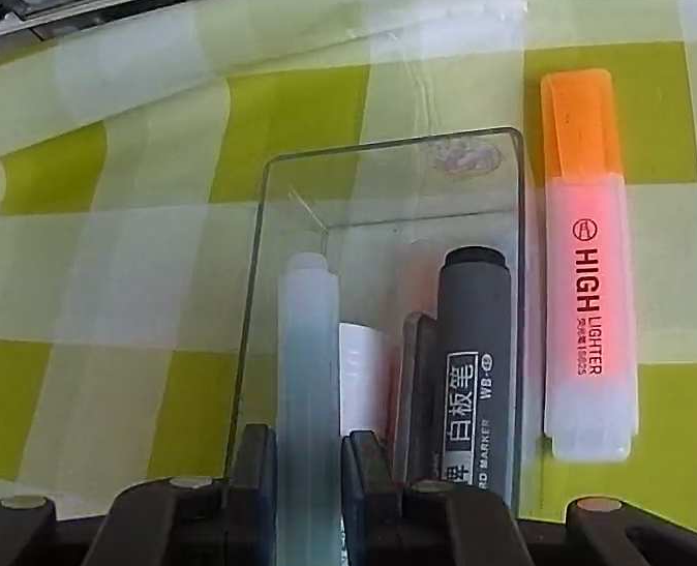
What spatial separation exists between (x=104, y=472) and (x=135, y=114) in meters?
0.139

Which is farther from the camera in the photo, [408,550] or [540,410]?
[540,410]

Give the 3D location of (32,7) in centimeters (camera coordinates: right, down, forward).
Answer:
(-12.3, -10.8, 27.0)

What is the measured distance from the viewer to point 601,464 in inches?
7.48

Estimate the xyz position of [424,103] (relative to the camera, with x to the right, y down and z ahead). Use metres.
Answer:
(0.026, -0.060, 0.254)

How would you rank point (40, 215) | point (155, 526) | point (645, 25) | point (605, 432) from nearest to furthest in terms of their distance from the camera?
1. point (155, 526)
2. point (605, 432)
3. point (645, 25)
4. point (40, 215)

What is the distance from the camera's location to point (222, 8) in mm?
240

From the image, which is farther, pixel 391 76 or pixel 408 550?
pixel 391 76

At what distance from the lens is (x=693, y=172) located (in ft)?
0.692

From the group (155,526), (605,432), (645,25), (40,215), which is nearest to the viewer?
(155,526)

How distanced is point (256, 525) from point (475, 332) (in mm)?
93

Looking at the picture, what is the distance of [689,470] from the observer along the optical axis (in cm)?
18.1

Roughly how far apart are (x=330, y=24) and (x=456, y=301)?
0.116 meters

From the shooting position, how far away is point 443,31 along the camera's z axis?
25.6 cm

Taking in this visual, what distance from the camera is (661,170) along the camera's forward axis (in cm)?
21.5

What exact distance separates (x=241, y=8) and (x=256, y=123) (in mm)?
48

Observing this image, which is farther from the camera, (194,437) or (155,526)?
(194,437)

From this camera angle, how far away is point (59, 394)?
0.260 meters

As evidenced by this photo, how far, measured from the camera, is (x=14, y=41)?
0.962 ft

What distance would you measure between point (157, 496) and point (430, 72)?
0.657 ft

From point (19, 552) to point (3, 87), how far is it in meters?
0.229

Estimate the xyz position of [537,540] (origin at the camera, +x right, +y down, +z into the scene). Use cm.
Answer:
(2.4, 3.2, 9.0)

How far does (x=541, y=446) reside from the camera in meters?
0.196
